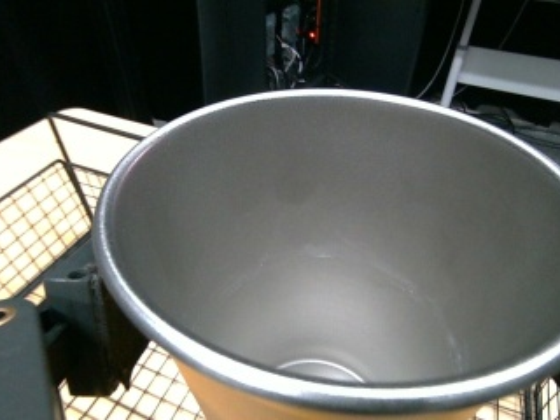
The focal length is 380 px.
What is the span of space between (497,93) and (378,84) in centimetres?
65.0

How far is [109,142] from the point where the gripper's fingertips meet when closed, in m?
0.43

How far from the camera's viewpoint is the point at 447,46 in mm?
1666

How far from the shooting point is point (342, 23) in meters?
1.68

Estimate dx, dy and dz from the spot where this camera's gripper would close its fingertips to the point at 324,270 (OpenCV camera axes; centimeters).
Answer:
(0.2, 1.4, 1.9)

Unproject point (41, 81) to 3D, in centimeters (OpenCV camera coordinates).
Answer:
(-73.9, -39.9, 120.0)

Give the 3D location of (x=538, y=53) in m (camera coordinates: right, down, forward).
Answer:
(1.089, -0.661, 1.549)

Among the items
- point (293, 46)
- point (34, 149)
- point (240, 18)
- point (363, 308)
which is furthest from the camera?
point (293, 46)

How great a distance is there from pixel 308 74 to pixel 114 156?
153.1 centimetres

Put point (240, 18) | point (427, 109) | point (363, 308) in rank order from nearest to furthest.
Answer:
point (427, 109), point (363, 308), point (240, 18)

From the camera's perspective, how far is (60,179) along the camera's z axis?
414mm

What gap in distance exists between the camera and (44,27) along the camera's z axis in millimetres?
1161

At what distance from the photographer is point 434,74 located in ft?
5.68

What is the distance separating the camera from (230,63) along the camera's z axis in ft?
4.68

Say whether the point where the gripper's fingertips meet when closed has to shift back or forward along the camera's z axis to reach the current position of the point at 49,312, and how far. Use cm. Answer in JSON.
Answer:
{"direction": "back", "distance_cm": 4.2}

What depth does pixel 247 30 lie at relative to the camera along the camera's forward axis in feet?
4.51

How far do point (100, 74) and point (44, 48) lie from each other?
20.4cm

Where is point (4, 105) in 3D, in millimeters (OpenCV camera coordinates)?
(-804, -304, 1136)

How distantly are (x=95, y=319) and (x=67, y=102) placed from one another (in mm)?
1447

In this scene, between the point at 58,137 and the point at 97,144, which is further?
the point at 97,144

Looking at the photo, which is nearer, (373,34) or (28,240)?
(28,240)

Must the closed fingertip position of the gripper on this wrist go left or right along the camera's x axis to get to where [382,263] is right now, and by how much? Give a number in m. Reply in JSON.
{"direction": "right", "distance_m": 0.020}

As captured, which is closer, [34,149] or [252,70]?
[34,149]

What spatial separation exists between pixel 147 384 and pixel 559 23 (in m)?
1.91

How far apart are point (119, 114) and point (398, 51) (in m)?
1.08

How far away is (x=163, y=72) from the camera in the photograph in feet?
4.82

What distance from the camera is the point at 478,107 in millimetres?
1834
